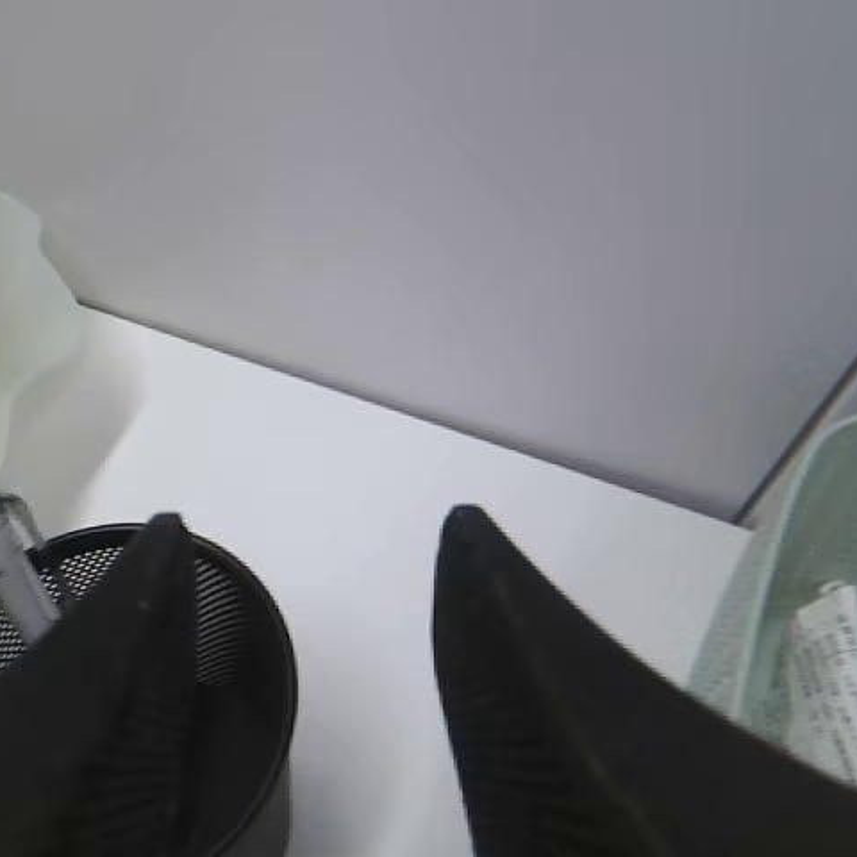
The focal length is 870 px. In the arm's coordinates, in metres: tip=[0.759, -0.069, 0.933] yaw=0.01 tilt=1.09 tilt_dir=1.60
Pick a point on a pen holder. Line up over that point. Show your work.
Pen holder: pixel (238, 784)
Spot straight below the gripper: (328, 842)
Error right in the image ≈ -0.024 m
Error up in the image ≈ 0.010 m
Image right, in the arm's axes = (cos(yaw), sin(yaw)) = (cos(0.01), sin(0.01)) = (1.000, 0.010)
Image up, in the arm's axes = (-sin(yaw), cos(yaw)) = (-0.010, 1.000)
Move = error right * image right + error up * image up = -0.024 * (1.000, 0.010) + 0.010 * (-0.010, 1.000) = (-0.024, 0.010) m
New position = tip + move = (0.759, -0.069) + (-0.024, 0.010) = (0.735, -0.059) m
Distance to move = sqrt((-0.024)^2 + 0.010^2) = 0.026 m
Lined up already (within 0.02 m)? 0.026 >= 0.02, so no
